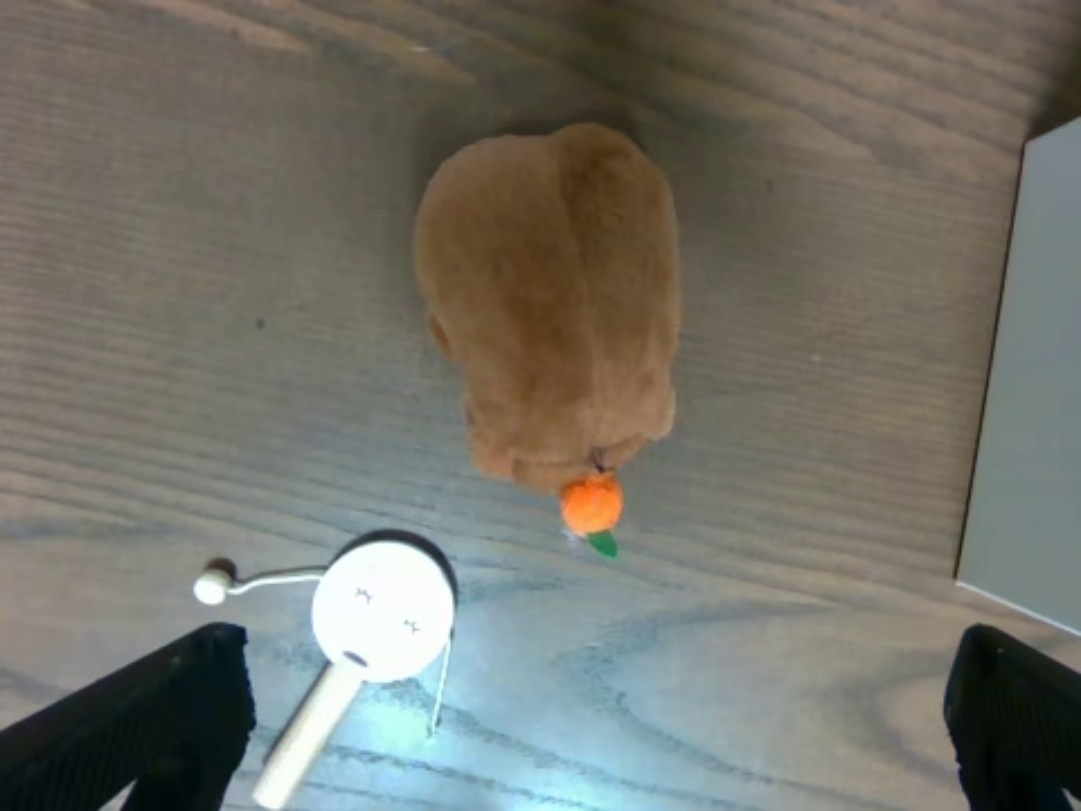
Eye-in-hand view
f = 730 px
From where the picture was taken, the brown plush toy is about 19.6 centimetres away.
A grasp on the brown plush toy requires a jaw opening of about 7.3 centimetres.
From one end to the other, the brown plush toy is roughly 12.3 centimetres.
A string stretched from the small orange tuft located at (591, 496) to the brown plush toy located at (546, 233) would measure 8.5 centimetres.
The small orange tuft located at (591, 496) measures 2.0 centimetres across.
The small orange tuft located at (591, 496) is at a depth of 23.4 centimetres.
